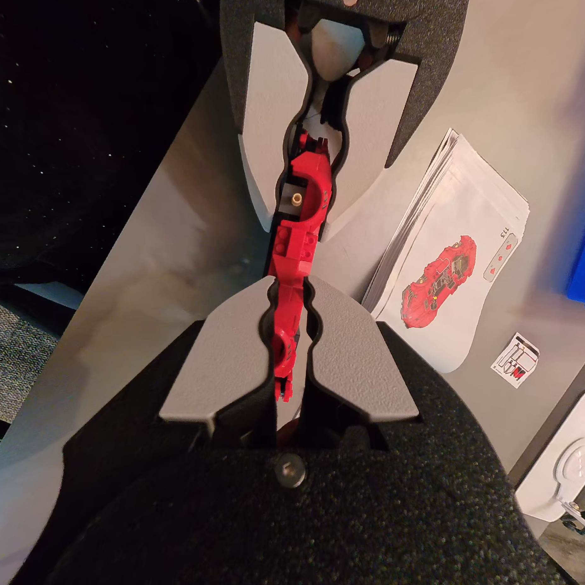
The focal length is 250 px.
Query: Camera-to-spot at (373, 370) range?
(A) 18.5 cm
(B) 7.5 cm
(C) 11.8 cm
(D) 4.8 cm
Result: B
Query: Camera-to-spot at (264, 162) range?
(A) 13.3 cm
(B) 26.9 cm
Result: A
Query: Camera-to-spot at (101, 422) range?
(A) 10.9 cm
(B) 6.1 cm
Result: B
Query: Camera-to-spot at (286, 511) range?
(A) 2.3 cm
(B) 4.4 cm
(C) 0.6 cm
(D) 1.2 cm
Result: B
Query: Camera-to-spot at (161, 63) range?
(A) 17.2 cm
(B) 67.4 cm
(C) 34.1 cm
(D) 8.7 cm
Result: A
